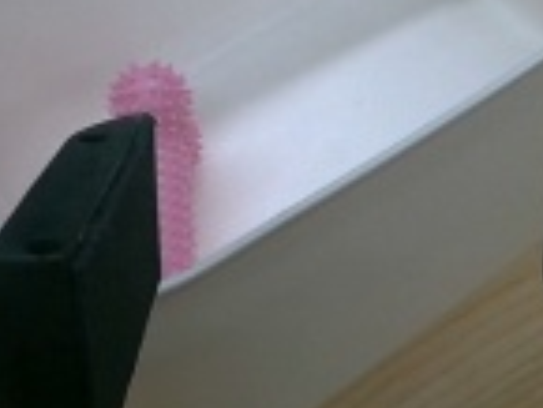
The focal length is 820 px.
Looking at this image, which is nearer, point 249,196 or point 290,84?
point 249,196

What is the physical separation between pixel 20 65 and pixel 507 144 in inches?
7.76

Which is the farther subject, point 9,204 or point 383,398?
point 9,204

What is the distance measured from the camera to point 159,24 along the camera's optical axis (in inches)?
13.72

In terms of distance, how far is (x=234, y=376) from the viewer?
0.22 meters

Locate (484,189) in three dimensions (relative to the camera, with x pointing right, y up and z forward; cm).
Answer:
(5.8, 0.4, 22.2)

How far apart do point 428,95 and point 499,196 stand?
0.13 m

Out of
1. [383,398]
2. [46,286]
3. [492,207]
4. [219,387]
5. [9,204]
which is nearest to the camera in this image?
[46,286]

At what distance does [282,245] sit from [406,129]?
0.19 metres

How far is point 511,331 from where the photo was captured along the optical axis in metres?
0.30

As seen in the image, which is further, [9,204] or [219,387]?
[9,204]

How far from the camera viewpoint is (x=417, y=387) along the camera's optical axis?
29.4cm

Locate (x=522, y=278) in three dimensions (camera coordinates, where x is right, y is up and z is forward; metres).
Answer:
(0.095, -0.028, 0.312)

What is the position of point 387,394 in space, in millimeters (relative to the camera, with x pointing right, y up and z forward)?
(41, -67, 294)

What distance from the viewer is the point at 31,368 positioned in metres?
0.07

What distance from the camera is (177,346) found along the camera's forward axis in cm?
18.0

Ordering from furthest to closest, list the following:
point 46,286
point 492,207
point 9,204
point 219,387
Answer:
point 9,204 → point 492,207 → point 219,387 → point 46,286

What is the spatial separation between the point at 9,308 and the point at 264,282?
110mm

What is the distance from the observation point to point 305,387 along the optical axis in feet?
0.86

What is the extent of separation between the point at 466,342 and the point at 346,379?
0.158 feet

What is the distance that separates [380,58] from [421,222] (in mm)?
170

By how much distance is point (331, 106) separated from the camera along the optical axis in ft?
1.16

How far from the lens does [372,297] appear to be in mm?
235
